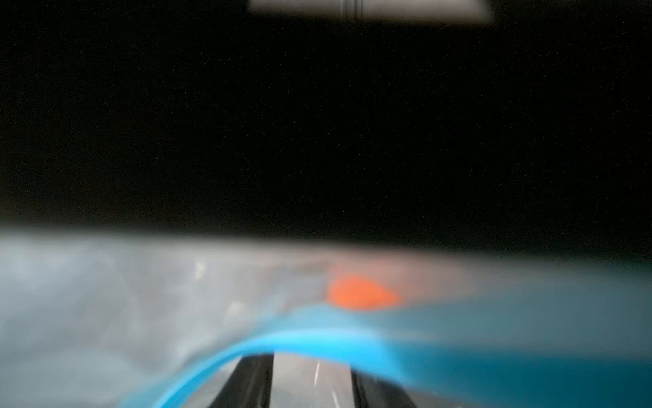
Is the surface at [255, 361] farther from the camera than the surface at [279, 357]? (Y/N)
N
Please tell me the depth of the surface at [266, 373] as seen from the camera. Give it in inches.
3.3 inches
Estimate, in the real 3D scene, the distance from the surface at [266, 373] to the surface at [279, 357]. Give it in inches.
3.5 inches
